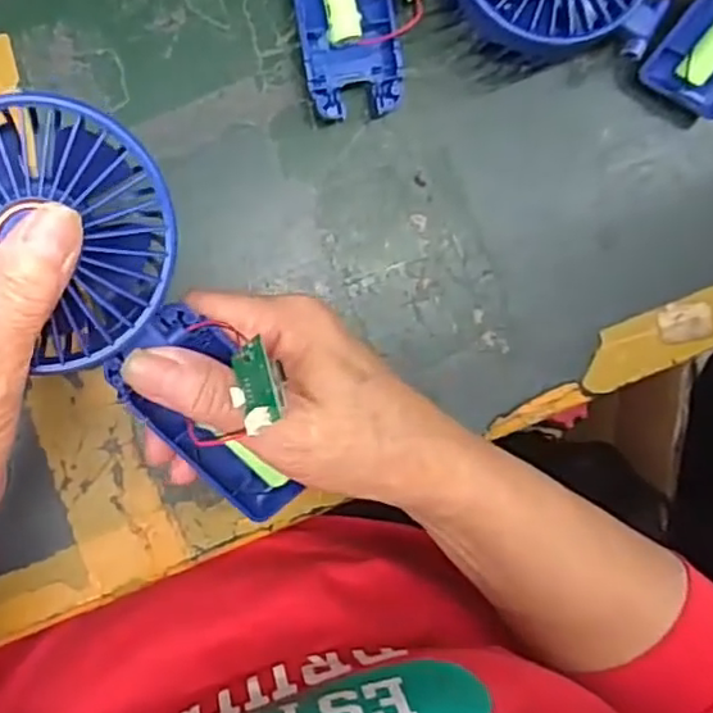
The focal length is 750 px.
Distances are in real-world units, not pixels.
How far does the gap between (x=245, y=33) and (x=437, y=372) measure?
0.618 ft

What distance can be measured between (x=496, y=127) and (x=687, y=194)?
0.097m

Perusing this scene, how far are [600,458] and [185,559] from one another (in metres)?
0.638

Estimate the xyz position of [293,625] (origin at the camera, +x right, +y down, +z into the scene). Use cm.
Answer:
(-3.3, 12.7, 35.7)

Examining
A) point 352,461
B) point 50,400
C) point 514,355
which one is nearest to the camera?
point 352,461

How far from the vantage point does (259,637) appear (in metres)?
0.351

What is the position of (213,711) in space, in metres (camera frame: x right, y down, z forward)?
(-0.061, 0.147, 0.307)

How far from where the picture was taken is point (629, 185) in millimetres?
400

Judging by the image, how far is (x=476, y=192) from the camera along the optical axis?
15.10 inches

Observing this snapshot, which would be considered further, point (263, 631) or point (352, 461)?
point (263, 631)

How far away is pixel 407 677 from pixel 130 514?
0.142 meters

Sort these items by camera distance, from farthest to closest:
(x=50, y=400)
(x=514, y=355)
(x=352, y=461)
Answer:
(x=514, y=355) > (x=50, y=400) > (x=352, y=461)

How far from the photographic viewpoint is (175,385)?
252mm

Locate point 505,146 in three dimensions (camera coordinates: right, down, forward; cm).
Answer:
(6.8, -10.2, 38.5)

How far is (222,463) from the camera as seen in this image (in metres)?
0.291

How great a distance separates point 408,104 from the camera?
370mm

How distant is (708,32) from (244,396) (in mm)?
280

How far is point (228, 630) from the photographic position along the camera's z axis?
1.170 feet

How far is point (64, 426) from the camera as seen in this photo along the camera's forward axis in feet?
1.104

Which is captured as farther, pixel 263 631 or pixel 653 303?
pixel 653 303

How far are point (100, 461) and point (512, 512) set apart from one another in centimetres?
18.3

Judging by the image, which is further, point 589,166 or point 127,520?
point 589,166

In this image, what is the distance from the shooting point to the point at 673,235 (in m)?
0.401
